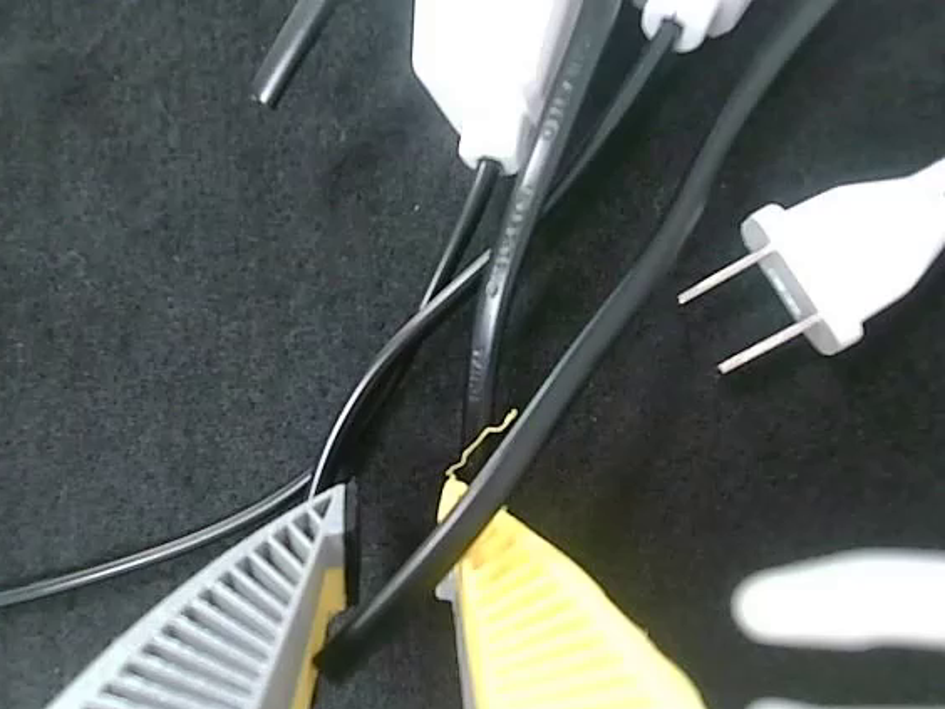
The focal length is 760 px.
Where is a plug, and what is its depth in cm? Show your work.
Location: (850, 250)
Endpoints: (804, 201), (842, 349)
Apparent size = sqrt((842 - 804)**2 + (349 - 201)**2) = 153 px
True size ~ 2.3 cm
Distance from the camera = focal length * true size / apparent size = 760 * 2.3 / 153 = 11.4 cm
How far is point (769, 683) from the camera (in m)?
0.12
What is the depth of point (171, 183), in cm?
14.5
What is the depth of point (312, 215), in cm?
14.0
